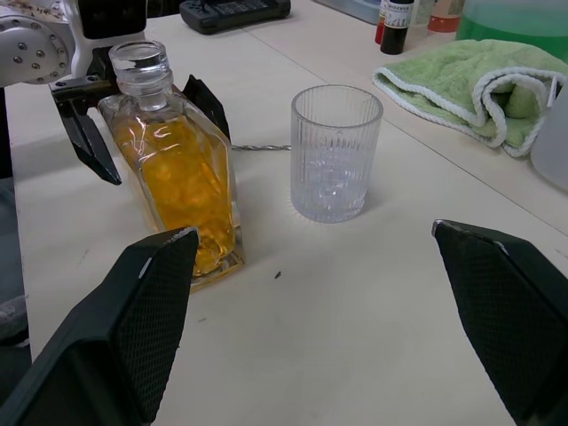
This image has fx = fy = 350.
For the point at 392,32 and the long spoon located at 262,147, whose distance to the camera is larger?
point at 392,32
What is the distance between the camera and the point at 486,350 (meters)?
0.079
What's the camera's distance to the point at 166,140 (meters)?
0.195
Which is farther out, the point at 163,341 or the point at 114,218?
point at 114,218
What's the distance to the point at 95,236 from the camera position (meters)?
0.283
